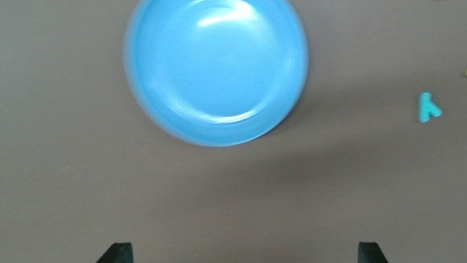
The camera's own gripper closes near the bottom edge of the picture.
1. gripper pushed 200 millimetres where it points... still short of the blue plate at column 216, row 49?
Yep
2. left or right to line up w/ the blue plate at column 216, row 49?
Left
